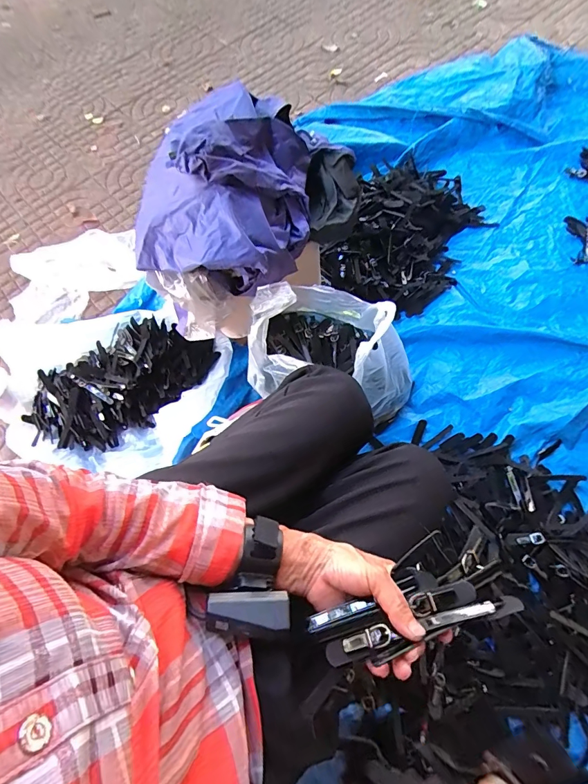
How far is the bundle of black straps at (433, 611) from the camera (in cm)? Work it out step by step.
Edges: (313, 637), (500, 564)
Physical span ≈ 17.6 cm
Span in pixels = sqrt((500 - 313)^2 + (637 - 564)^2) = 201 px
Focal length ≈ 390 px
Distance from the camera = focal length * physical span / span in pixels = 390 * 17.6 / 201 = 34.1 cm
